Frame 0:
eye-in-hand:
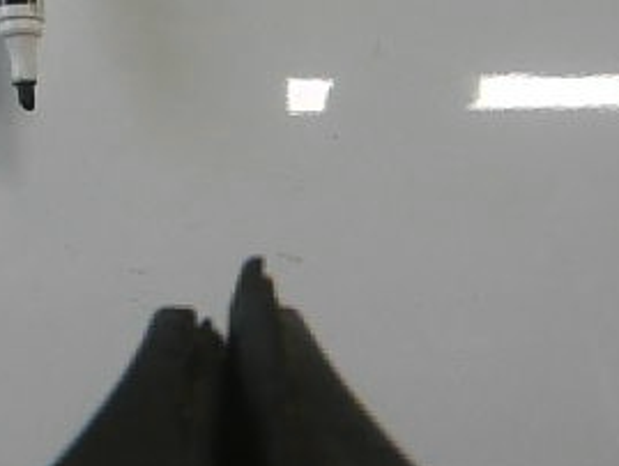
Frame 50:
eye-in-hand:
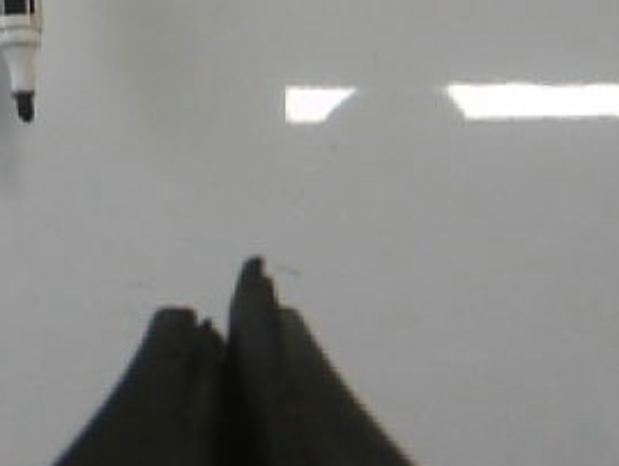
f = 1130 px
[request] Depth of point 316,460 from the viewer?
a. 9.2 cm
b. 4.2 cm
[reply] a.
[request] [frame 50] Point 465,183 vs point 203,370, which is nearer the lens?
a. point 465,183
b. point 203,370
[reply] b.
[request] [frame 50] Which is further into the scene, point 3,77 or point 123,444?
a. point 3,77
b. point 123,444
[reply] a.
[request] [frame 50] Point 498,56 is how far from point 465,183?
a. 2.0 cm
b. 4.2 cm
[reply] b.
